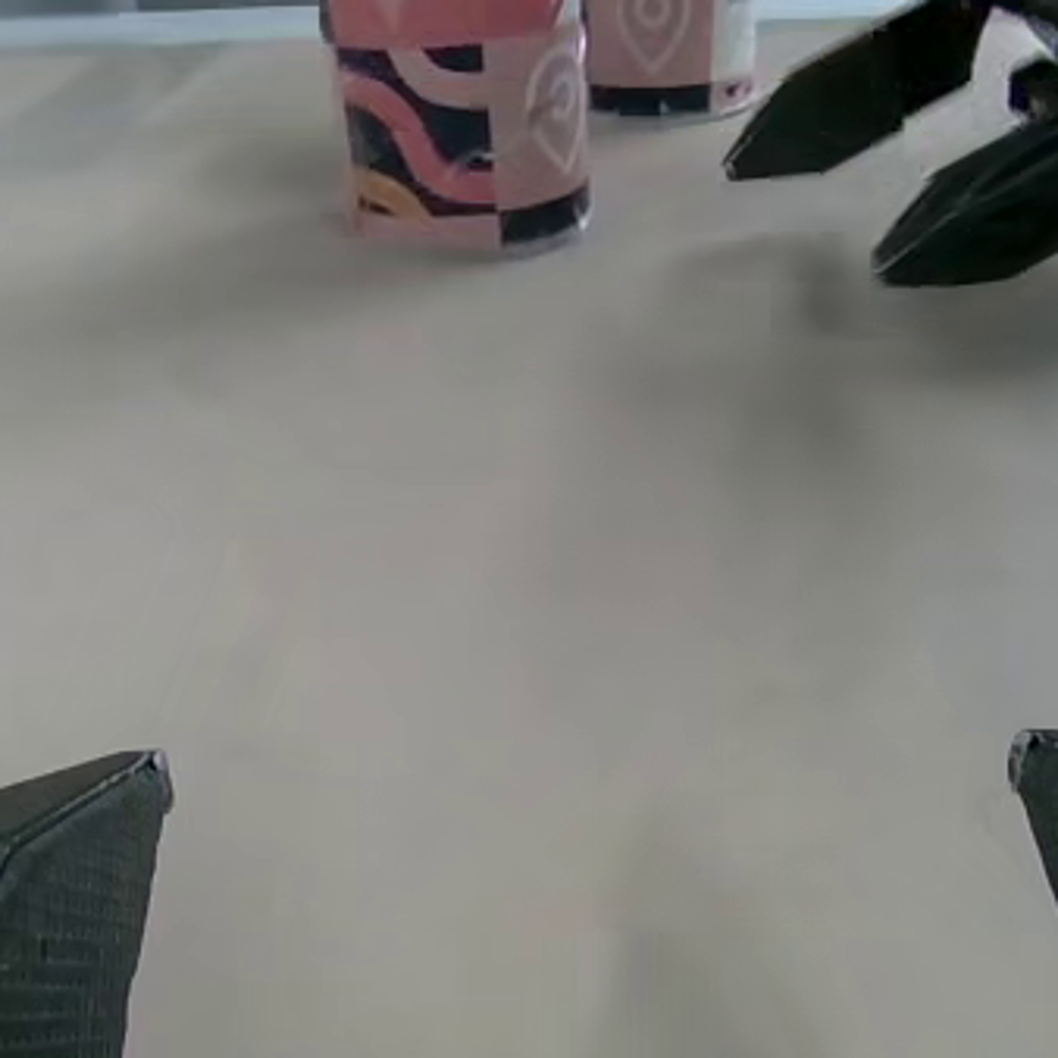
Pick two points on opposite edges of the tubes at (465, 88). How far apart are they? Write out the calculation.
Physical size ≈ 6.5 cm
Endpoints: (340, 93), (587, 84)
Size in the image = √((587 - 340)² + (93 - 84)²) = 247 px
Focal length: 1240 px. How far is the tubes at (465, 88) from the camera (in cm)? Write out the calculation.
Depth = focal length × physical size / size in the image = 1240 × 6.5 / 247 = 32.6 cm
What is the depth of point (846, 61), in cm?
31.5
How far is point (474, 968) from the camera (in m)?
0.147
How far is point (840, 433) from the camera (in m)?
0.249
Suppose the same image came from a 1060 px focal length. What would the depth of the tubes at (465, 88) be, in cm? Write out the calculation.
Depth = focal length × physical size / size in the image = 1060 × 6.5 / 247 = 27.9 cm
